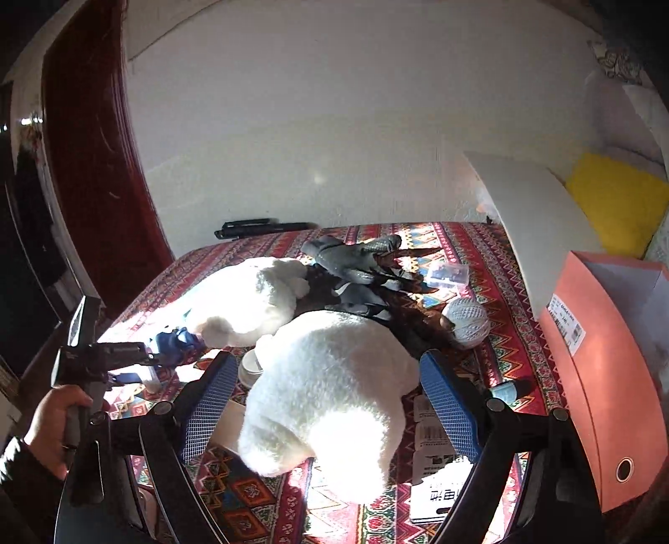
depth to the spot at (328, 355) - 195 millimetres.
depth order the spot at (229, 79) vs the spot at (126, 210) - farther - The spot at (126, 210).
the spot at (259, 189) compared to the spot at (416, 150), nearer - The spot at (416, 150).
depth to the spot at (530, 321) - 300 millimetres.
3D distance between the spot at (435, 124) and the spot at (229, 79) - 604 millimetres.
